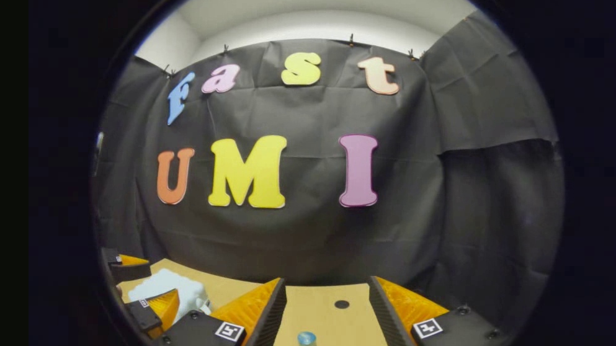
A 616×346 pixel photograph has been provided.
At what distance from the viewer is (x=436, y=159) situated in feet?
2.674

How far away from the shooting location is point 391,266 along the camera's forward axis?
74.7 cm

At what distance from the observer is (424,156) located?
0.816 metres

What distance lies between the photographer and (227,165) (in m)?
0.829

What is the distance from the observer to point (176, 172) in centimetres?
85.8

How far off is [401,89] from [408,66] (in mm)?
230

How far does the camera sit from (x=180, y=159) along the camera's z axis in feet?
2.812

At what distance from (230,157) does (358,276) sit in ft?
2.655

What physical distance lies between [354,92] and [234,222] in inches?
32.43

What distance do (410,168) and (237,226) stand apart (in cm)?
79.2

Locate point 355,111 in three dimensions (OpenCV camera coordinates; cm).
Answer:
(19.4, -30.6, 83.0)

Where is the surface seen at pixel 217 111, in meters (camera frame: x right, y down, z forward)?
(-0.424, -0.349, 0.861)

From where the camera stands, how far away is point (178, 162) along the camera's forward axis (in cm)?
86.4

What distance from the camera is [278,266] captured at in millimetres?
781

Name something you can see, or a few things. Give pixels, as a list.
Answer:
- suitcase [167,284]
